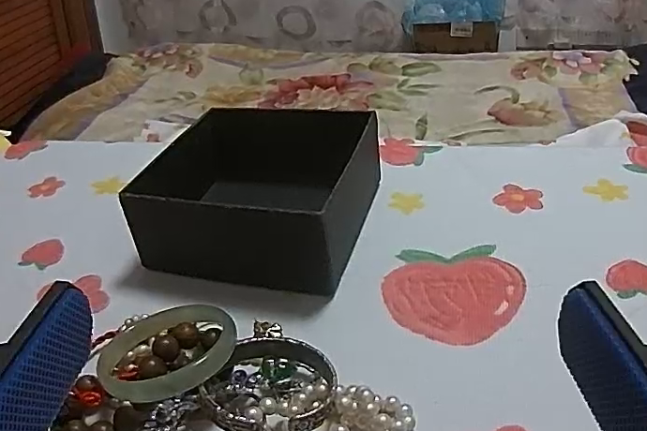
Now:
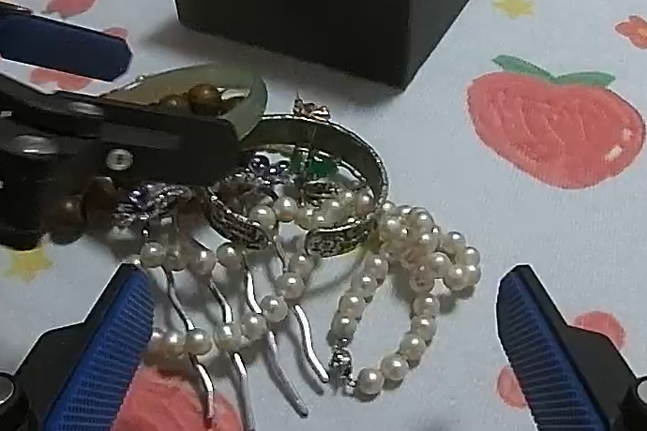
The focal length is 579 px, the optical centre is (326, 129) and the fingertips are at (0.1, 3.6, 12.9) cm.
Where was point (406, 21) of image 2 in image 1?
[325, 251]
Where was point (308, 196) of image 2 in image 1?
[280, 393]
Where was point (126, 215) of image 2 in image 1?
[153, 430]
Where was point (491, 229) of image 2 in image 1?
[417, 388]
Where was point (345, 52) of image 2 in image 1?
[282, 278]
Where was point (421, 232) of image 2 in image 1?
[366, 403]
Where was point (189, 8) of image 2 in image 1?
[151, 257]
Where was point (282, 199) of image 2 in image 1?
[263, 398]
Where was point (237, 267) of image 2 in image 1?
out of view
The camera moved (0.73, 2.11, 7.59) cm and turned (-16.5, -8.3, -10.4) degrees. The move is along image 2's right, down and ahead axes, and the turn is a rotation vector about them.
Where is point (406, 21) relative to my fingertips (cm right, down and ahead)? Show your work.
Match in image 1: (325, 251)
Lens distortion: small
Corrected for the turn = (325, 251) rotated by (16.5, 8.3, 10.4) degrees = (402, 89)
Parallax in y = 89 - 21 = 68 px
Pixels from centre = 89 - 129 = -40 px
Depth = (focal length * move down - pixels from centre * move ahead) / parallax = (579 * 2.11 - (-40) * 7.59) / 68 = (1221.69 - (-303.6)) / 68 = 1525.29 / 68 = 22.4 cm
Right of the camera = (x - centre x) * depth / focal length = (406 - 326) * 22.4 / 579 = 3.1 cm
Down from the camera = (y - centre y) * depth / focal length = (21 - 129) * 22.4 / 579 = -4.2 cm
From the fingertips = (right, down, depth) - fingertips = (3.1, -4.2, 22.4) - (0.1, 3.6, 12.9) = (3.0, -7.8, 9.5) cm
Between the fingers? no
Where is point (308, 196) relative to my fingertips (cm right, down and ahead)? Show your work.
Match in image 1: (280, 393)
Lens distortion: too large to triangulate
Depth ≈ 18.3 cm
Right of the camera = (x - centre x) * depth / focal length = (308 - 326) * 18.3 / 579 = -0.6 cm
Down from the camera = (y - centre y) * depth / focal length = (196 - 129) * 18.3 / 579 = 2.1 cm
From the fingertips = (right, down, depth) - fingertips = (-0.6, 2.1, 18.3) - (0.1, 3.6, 12.9) = (-0.7, -1.5, 5.4) cm
Between the fingers? no
